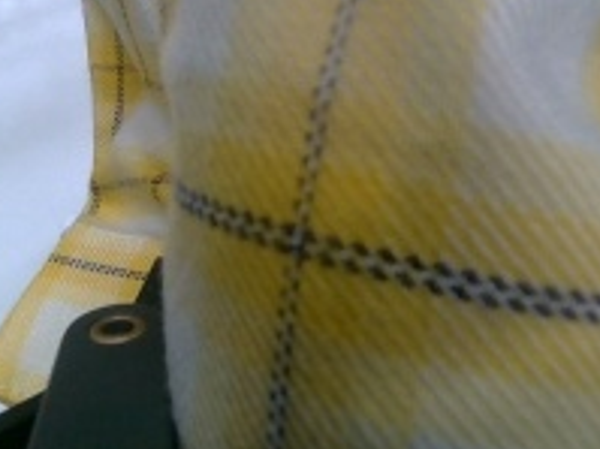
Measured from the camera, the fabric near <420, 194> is 2.1 inches away.
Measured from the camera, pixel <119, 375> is 3.0 inches away.
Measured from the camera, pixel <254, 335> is 2.4 inches away.
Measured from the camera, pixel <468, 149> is 2.1 inches away.
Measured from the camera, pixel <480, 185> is 2.1 inches away.
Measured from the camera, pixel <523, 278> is 2.1 inches away.
